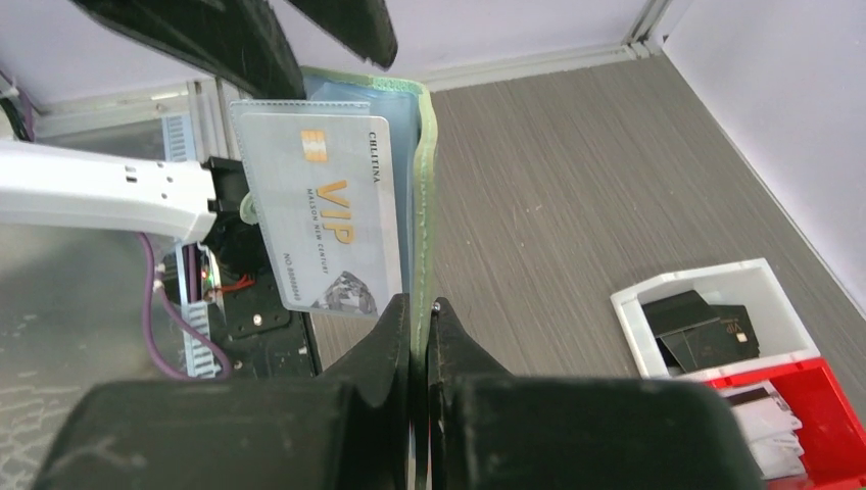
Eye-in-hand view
> In the real world, how wide is the black card at pixel (680, 311)? Measure in centimetres. Round it. Spell it out.
Four centimetres
> Tell me the distance between the camera and the black card at pixel (680, 311). Measure in centimetres. Round it. Spell it out.
Fifty-three centimetres
